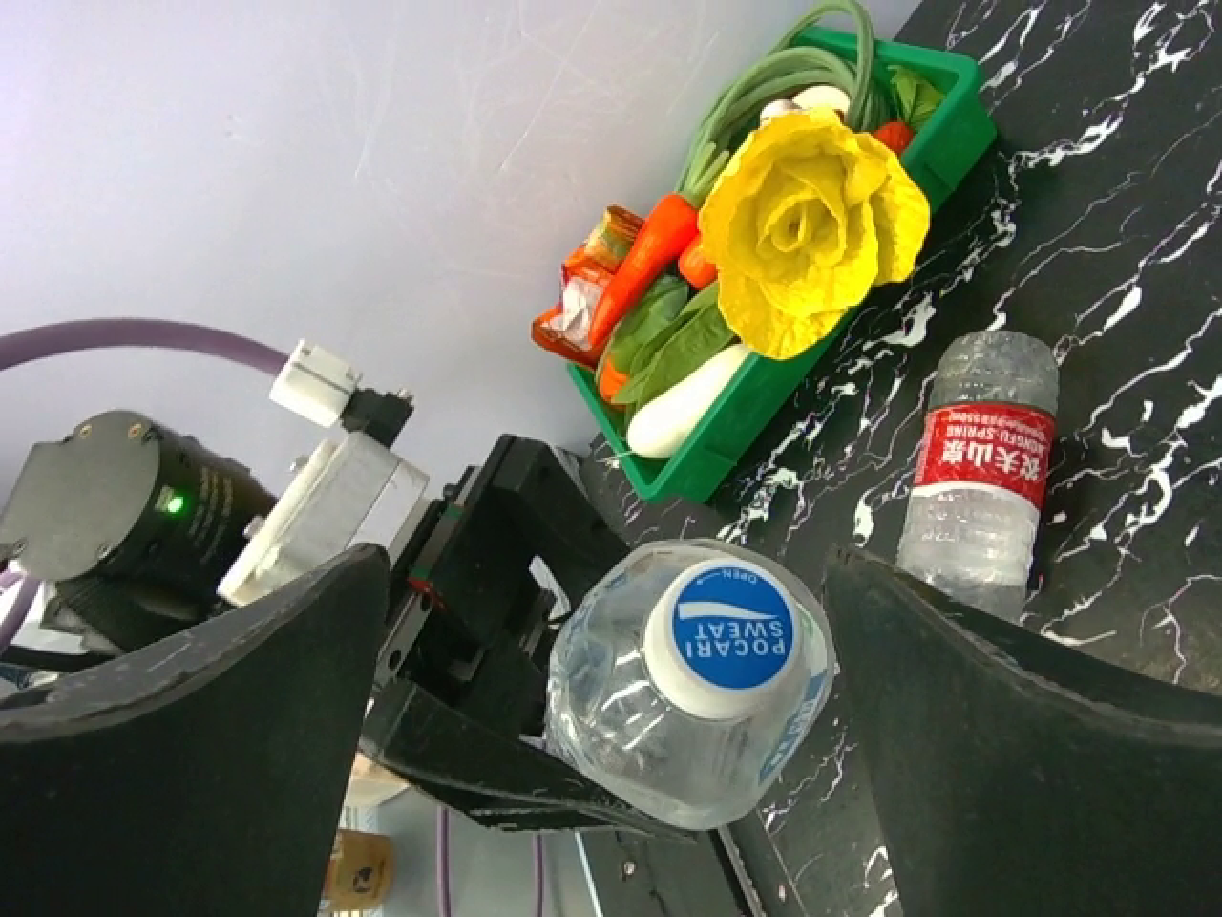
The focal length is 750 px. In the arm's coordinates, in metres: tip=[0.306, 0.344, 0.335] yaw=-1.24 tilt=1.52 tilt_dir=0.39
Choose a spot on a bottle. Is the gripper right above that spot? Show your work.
Bottle: pixel (690, 677)
Where the gripper would land: (663, 585)
Gap right in the picture ≈ 0.000 m
Gap up in the picture ≈ -0.018 m
Picture right, in the arm's axes = (cos(yaw), sin(yaw)) = (cos(-1.24), sin(-1.24)) = (0.325, -0.946)
Picture up, in the arm's axes = (-sin(yaw), cos(yaw)) = (0.946, 0.325)
Move = gap right × picture right + gap up × picture up = 0.000 × (0.325, -0.946) + (-0.018) × (0.946, 0.325) = (-0.017, -0.006) m
Target = tip + move = (0.306, 0.344) + (-0.017, -0.006) = (0.289, 0.338) m
Distance to move = √((-0.017)² + (-0.006)²) = 0.018 m
Lined up (within 0.02 m)? 0.018 < 0.02, so yes
